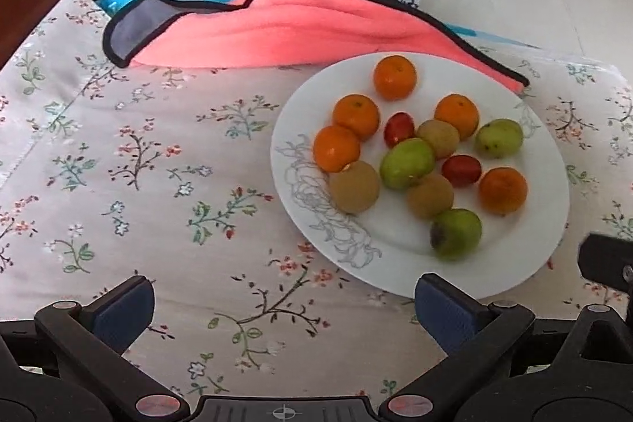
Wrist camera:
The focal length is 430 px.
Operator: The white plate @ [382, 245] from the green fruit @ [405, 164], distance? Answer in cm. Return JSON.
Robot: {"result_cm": 5.1}
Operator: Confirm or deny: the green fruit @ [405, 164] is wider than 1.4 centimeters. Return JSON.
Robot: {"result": true}
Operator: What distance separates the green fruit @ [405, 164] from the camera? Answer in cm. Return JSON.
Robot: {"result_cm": 25.3}
